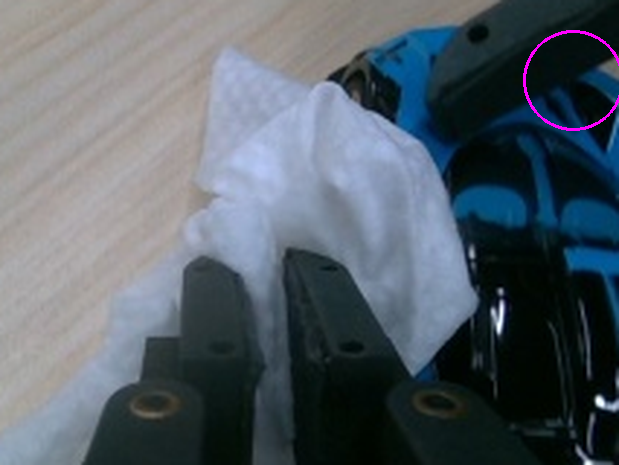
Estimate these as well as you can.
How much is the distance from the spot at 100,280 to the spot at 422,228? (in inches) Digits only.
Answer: 2.3
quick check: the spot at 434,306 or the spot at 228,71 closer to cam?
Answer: spot at 434,306
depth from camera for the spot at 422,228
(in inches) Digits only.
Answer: 3.7
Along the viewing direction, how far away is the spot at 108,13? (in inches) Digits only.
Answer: 5.3
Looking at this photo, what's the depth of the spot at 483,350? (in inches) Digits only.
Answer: 3.8
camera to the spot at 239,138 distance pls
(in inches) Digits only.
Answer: 4.8
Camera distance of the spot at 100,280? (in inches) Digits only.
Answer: 4.4
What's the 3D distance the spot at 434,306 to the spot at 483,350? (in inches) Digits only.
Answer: 0.5
